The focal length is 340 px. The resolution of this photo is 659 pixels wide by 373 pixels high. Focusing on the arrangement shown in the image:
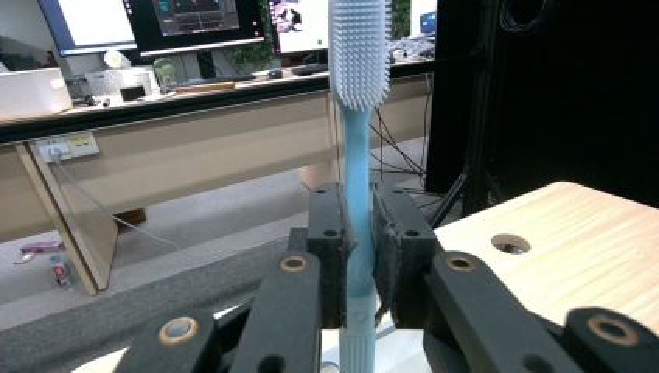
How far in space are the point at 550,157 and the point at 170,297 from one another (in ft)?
5.100

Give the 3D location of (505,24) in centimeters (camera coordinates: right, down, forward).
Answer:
(60.7, -56.1, 115.2)

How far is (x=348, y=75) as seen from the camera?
0.281 ft

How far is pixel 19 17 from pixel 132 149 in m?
3.513

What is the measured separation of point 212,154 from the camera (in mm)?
1445

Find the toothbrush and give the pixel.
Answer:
(358, 177)

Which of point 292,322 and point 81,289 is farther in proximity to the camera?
point 81,289

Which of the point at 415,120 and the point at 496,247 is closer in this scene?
the point at 496,247

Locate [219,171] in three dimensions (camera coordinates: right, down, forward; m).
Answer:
(-0.485, -0.067, 1.493)

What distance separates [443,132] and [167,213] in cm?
164.5

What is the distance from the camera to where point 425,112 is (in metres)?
1.874

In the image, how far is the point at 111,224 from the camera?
172.4 centimetres

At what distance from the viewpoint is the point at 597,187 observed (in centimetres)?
106.5

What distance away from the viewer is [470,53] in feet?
4.261

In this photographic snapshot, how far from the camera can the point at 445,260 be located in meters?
0.072

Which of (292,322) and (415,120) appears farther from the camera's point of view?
(415,120)

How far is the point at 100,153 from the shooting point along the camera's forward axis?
1.241 m

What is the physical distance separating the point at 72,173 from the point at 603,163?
1.794m
